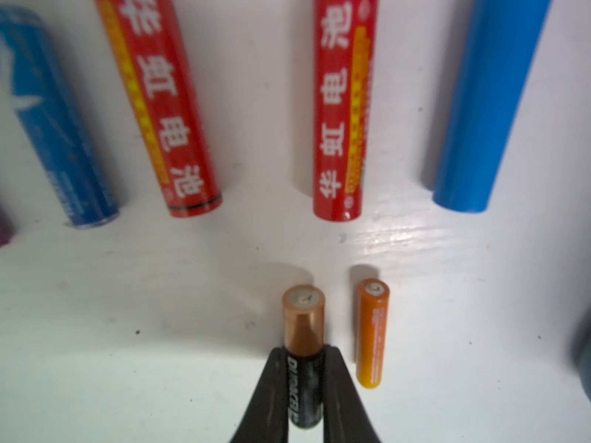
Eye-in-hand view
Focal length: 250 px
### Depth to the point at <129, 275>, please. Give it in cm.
8.2 cm

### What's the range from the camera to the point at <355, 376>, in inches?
4.2 in

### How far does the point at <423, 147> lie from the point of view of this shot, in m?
0.067 m

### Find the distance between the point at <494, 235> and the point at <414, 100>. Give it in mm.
51 mm

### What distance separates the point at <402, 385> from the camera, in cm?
11.0 cm

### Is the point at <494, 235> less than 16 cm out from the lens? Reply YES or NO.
YES

